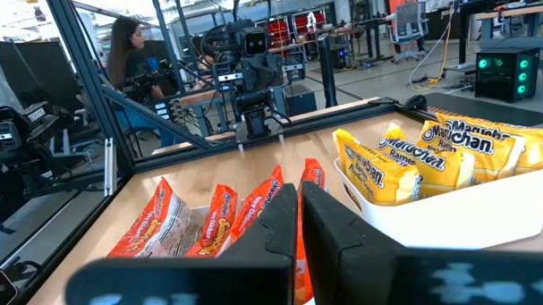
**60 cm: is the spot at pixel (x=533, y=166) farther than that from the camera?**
No.

